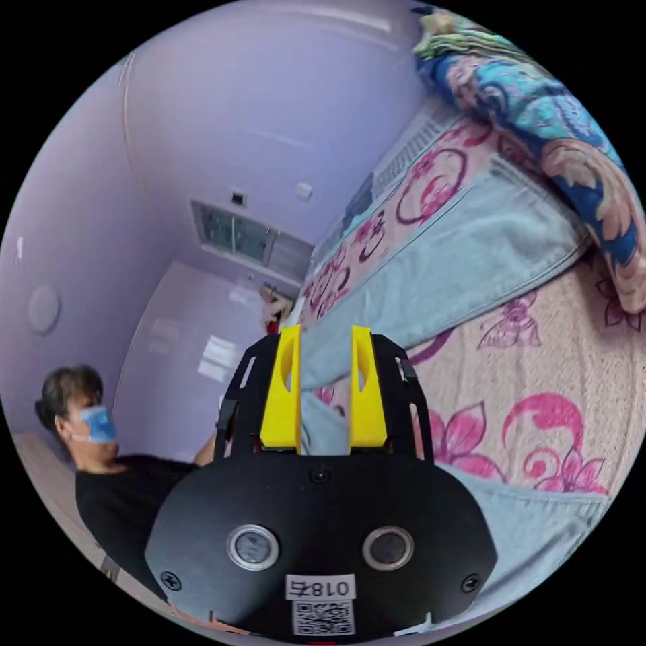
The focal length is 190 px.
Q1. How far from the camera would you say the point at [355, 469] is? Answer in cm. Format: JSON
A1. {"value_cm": 5}

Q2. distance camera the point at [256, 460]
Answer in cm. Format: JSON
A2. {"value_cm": 5}

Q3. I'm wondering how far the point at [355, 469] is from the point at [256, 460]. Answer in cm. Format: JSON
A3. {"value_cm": 3}

